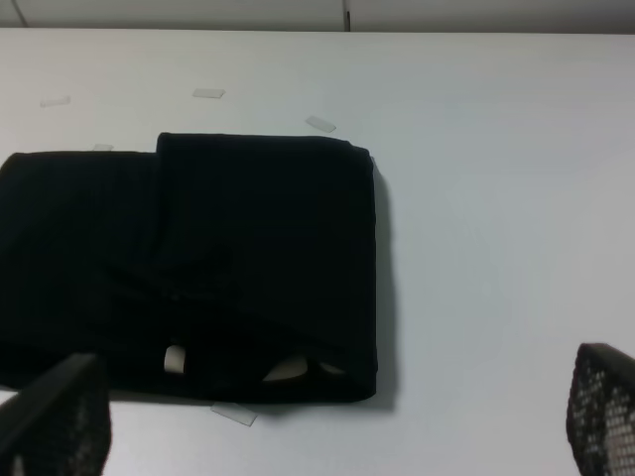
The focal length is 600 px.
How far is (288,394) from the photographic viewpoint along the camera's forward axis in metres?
0.402

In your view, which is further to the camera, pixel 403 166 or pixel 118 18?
pixel 118 18

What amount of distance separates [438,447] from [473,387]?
49 mm

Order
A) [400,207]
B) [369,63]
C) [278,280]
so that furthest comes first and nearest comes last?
[369,63] → [400,207] → [278,280]

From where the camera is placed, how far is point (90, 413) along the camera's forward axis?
10.9cm

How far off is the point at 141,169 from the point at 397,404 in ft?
0.938

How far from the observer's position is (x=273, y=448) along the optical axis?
38.5cm

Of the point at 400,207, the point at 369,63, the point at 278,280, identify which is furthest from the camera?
the point at 369,63

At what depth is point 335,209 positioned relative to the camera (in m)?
0.461

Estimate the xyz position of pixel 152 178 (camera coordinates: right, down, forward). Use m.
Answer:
(-0.137, -0.050, 0.495)

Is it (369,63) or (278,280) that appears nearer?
(278,280)

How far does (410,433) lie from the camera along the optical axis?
38.5 cm

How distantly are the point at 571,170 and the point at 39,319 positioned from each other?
433 millimetres

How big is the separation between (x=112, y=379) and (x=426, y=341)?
21.7 cm

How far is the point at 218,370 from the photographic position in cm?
39.5

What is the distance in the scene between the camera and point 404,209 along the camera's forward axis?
50.4cm

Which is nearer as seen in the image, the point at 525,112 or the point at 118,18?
the point at 525,112

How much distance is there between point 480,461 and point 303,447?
0.359 ft

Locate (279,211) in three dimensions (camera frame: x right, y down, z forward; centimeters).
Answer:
(-3.1, -2.1, 45.8)

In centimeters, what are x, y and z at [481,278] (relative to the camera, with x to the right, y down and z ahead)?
(12.2, 3.0, 45.5)

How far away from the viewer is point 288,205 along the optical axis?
1.514 ft

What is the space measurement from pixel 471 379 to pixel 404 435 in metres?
0.060

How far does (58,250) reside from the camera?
0.454 m
